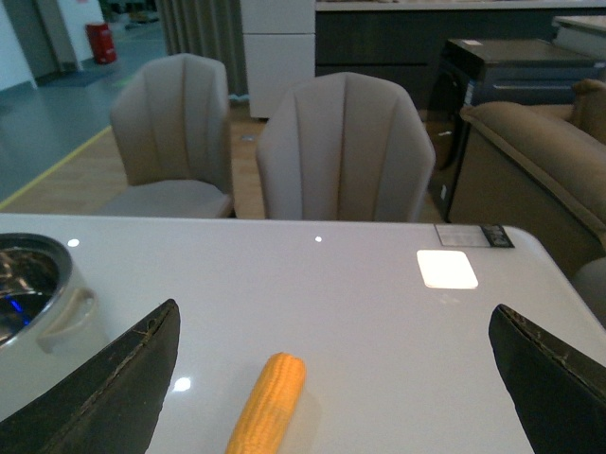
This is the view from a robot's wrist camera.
After a vertical cut through the gripper's center, which piece, left or right, should I keep to hold on to the corn?
=> left
If the hand sits mid-frame, which side of it, right or left, has less room to spare because of the pot near (51, 330)?
=> left
Measuring sideways from the pot near (51, 330), which edge of the frame, left or right, could a ruler reach only in the longest distance?
=> right
